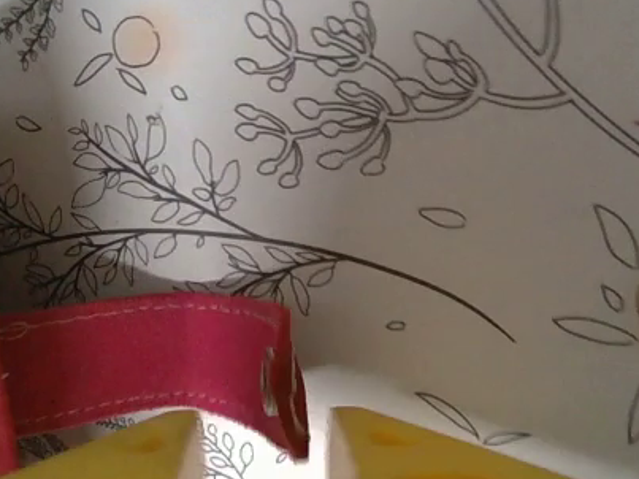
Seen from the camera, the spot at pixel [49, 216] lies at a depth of 0.114 m.
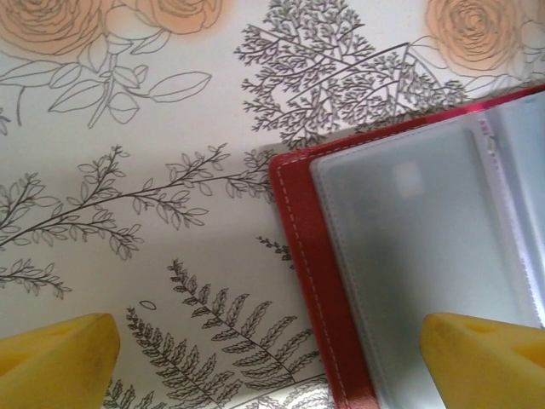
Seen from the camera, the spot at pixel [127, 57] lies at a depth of 0.105 m.
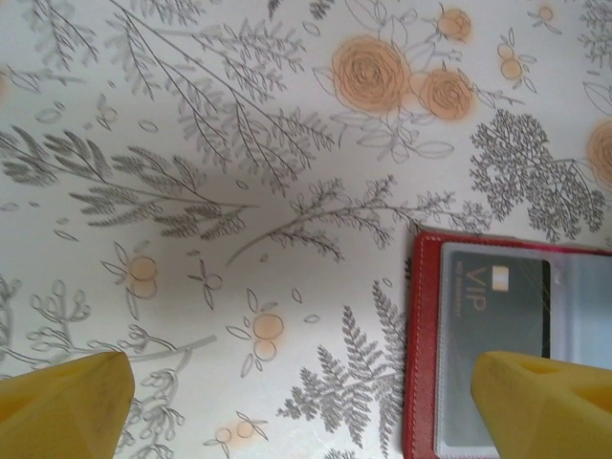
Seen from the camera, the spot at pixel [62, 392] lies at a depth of 0.070 m.
